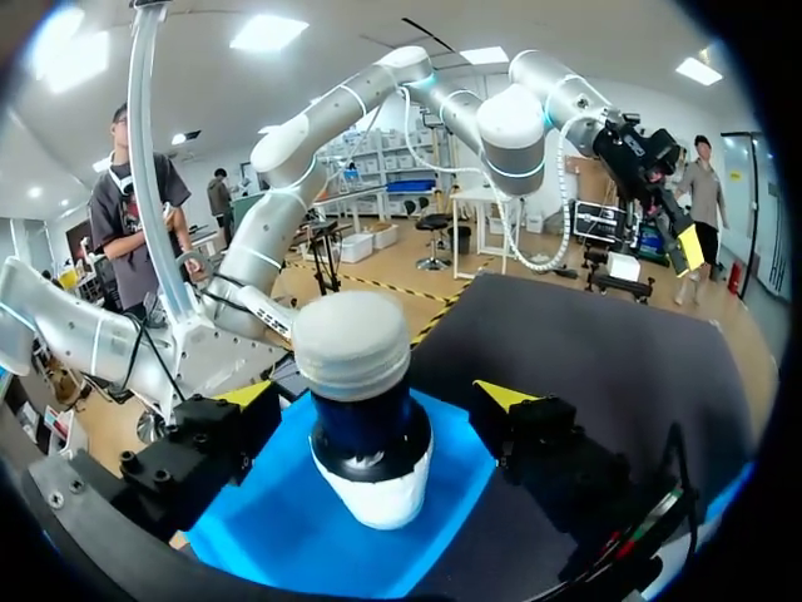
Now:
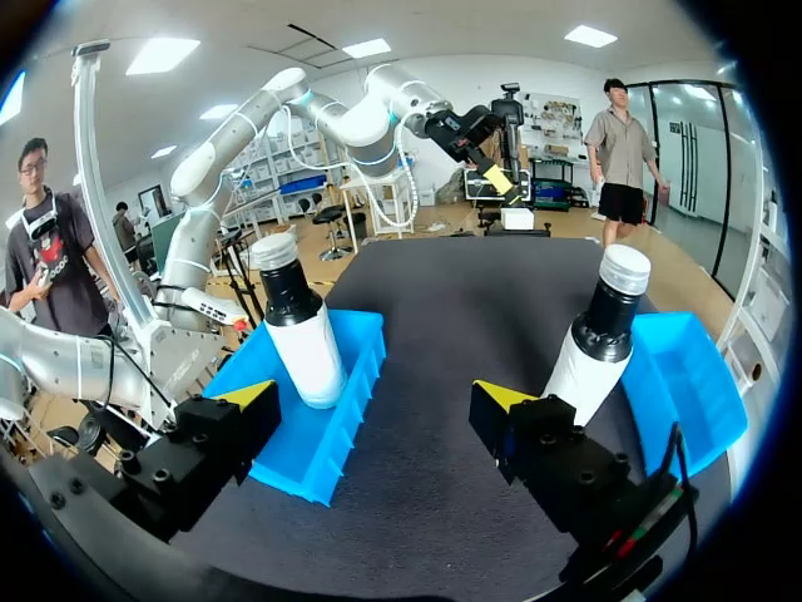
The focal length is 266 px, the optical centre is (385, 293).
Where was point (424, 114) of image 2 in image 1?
[599, 122]
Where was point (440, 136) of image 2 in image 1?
[617, 158]
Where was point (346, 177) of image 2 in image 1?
[456, 186]
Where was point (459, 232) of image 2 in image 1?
[562, 269]
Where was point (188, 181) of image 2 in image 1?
[271, 155]
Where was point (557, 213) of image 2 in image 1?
[659, 267]
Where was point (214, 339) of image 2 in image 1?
[269, 350]
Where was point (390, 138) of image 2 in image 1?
[541, 148]
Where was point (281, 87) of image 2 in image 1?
[399, 63]
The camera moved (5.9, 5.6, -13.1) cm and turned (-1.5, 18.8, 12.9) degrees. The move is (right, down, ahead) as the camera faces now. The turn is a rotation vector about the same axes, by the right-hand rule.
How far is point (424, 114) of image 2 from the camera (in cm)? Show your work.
In image 1: (599, 122)
Lens distortion: too large to triangulate
Depth ≈ 37.5 cm
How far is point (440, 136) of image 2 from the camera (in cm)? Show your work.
In image 1: (617, 158)
Lens distortion: too large to triangulate
Depth ≈ 38.2 cm
